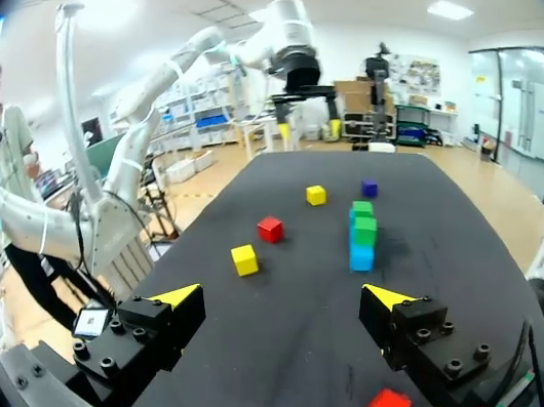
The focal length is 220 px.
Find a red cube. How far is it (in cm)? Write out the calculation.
Pixel: (270, 229)
Endpoints: (270, 216), (270, 242)
Size in pixels = 242 - 216 = 26 px
Physical size ≈ 4.5 cm
Distance from the camera = focal length * physical size / size in pixels = 220 * 4.5 / 26 = 38.1 cm
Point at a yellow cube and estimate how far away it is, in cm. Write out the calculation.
Pixel: (245, 260)
Endpoints: (240, 246), (250, 274)
Size in pixels = sqrt((250 - 240)^2 + (274 - 246)^2) = 30 px
Physical size ≈ 4.5 cm
Distance from the camera = focal length * physical size / size in pixels = 220 * 4.5 / 30 = 33.0 cm
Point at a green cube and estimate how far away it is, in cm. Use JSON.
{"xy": [363, 225], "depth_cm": 29.3}
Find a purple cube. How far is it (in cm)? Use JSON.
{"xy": [368, 186], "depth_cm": 47.0}
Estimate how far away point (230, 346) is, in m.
0.211
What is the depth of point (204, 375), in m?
0.175
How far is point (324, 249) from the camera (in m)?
0.346
